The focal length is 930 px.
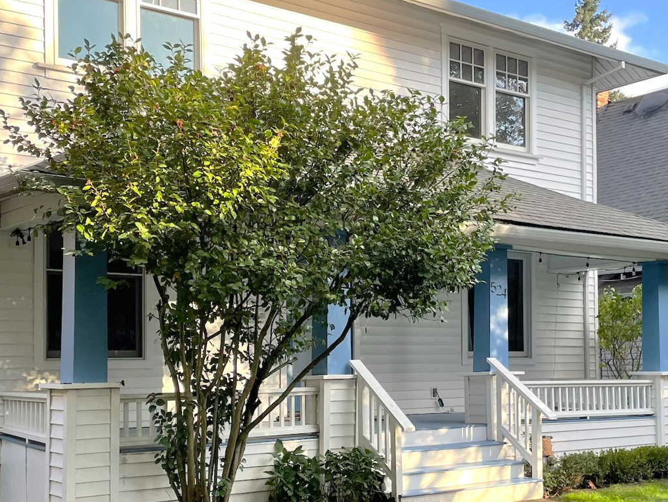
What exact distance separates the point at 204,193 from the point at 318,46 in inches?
256

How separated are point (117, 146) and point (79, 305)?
6.07ft

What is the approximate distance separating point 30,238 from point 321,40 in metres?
5.41

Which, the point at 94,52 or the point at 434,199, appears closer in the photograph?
the point at 434,199

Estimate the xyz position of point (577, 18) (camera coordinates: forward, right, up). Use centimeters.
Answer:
(4977, 1284, 1221)

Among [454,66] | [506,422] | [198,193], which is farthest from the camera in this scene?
[454,66]

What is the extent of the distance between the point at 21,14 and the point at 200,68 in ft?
7.12

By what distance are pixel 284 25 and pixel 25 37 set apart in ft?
11.7

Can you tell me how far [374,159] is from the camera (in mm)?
9021

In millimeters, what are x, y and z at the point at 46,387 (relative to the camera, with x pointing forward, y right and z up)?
(9089, -2733, -1318)

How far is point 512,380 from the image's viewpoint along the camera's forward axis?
38.0 feet

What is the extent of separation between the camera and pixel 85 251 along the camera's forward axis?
8504 millimetres

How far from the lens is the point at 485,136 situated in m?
9.87

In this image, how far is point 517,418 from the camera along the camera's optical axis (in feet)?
38.0

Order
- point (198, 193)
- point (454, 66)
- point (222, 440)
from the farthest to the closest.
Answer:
point (454, 66)
point (222, 440)
point (198, 193)

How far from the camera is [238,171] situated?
792cm

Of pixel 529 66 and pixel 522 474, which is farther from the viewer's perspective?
pixel 529 66

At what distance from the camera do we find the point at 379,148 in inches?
361

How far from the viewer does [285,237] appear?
8.42 metres

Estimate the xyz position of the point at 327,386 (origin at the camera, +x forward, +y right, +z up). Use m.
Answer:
(10.44, -0.07, -1.52)

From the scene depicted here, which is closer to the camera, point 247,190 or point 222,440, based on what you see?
point 247,190

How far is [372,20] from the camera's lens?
14.3m

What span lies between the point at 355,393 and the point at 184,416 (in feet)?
7.47
